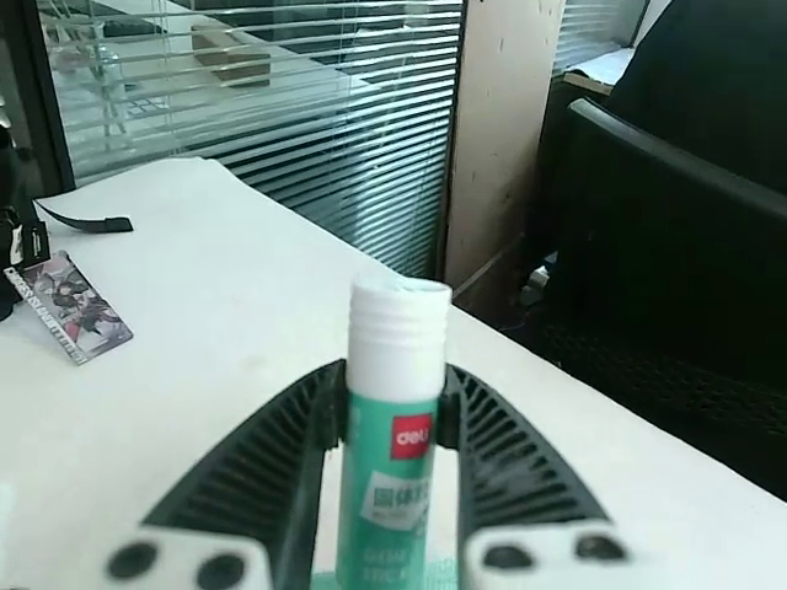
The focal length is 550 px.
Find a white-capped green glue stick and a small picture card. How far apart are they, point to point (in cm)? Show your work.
White-capped green glue stick: pixel (394, 332), depth ≈ 12.6 cm
Small picture card: pixel (68, 307), depth ≈ 44.8 cm
Gap in the image plane ≈ 26.8 cm
Depth gap = 44.8 - 12.6 = 32.2 cm
Distance = √(gap in the image plane² + depth gap²) = √(26.8² + 32.2²) = 41.9 cm
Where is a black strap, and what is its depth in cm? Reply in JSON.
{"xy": [87, 223], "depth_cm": 55.2}
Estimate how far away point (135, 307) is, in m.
0.496
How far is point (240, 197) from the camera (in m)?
0.676
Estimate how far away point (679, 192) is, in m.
0.607
